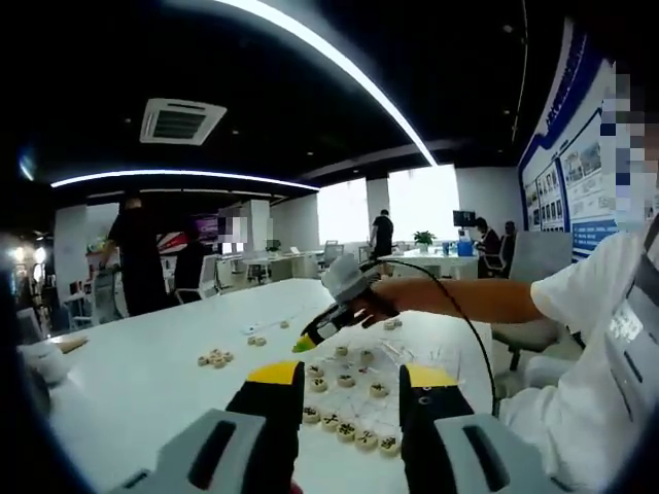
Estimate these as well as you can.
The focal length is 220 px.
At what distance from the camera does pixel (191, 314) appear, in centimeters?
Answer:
The camera is 69.5cm from pixel (191, 314).
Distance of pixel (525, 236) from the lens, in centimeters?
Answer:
Maybe 108.6cm.
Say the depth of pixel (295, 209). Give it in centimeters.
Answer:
Roughly 649.7cm from the viewpoint.
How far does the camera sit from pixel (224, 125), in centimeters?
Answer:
It's roughly 217.8cm from the lens.
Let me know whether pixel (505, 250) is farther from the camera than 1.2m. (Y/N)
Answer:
Y
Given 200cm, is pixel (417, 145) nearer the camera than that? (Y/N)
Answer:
N
